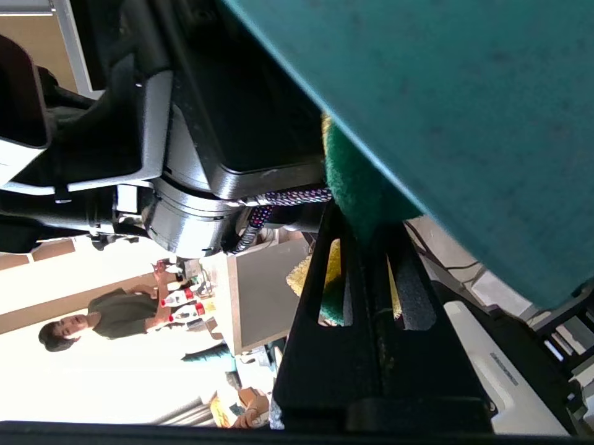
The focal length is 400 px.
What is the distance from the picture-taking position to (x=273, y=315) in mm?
1858

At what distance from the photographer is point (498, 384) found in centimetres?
41.9

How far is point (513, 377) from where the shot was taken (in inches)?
16.83

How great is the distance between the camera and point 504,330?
49.0 centimetres
